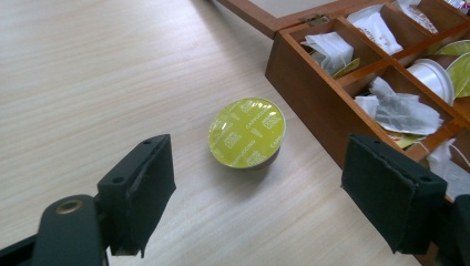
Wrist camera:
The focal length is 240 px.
(1) In this image, which is closer: the bench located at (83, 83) or the pod?
Solution: pod
(2) What's the pod's width? Use millimetres. A rough figure will do. Leave out the unit.
Solution: 52
(3) please estimate depth for the box
Use millimetres. A rough figure will do. Leave out the unit.
Solution: 193
